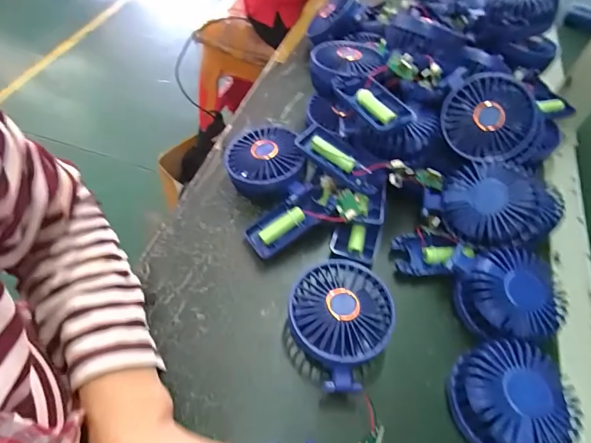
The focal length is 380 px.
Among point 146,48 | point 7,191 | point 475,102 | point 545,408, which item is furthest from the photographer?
point 146,48

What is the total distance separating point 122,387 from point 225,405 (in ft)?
0.31

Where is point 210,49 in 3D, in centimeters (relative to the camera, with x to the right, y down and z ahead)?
(-22.4, -45.2, 99.7)

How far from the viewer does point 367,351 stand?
296mm

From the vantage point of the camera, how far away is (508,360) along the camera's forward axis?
29.2 cm

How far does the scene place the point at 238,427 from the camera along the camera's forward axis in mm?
294

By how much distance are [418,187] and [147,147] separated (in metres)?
1.55

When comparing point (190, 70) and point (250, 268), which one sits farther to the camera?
point (190, 70)

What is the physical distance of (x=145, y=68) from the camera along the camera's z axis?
168.8cm

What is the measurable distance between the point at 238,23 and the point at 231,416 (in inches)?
36.72

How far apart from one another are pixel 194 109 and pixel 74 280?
142.6 centimetres

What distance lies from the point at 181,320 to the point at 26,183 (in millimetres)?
167

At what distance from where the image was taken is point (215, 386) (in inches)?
12.29

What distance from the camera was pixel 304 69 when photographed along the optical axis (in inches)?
21.97

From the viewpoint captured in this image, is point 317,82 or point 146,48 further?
point 146,48

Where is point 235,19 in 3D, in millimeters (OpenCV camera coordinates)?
(-151, -511, 960)

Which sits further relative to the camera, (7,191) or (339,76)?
(339,76)

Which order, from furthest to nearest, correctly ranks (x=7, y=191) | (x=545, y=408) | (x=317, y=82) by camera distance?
(x=317, y=82)
(x=545, y=408)
(x=7, y=191)

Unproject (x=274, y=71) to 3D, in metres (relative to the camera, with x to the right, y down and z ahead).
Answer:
(-0.031, -0.221, 0.559)

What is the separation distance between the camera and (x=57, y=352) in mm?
264

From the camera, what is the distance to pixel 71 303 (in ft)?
0.85

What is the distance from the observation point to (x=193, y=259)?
1.246ft

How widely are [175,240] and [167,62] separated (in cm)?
150.6
